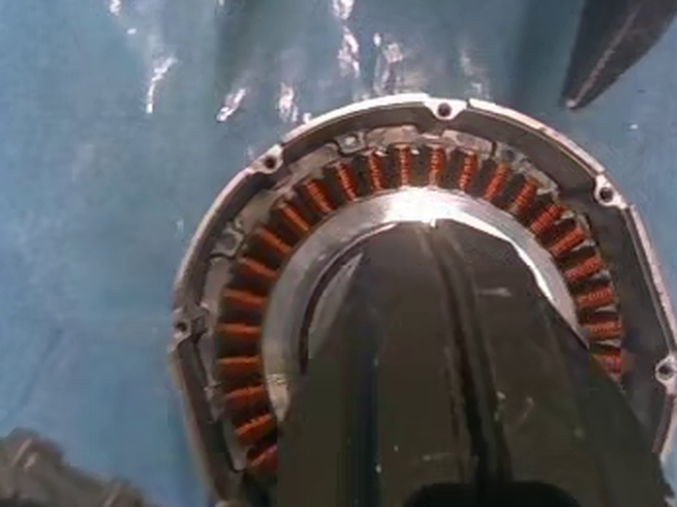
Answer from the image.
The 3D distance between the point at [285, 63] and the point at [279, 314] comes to six centimetres.
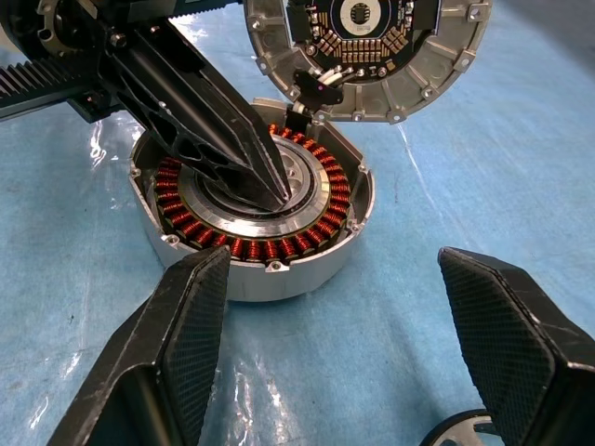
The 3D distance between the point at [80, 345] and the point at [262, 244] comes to seven centimetres.
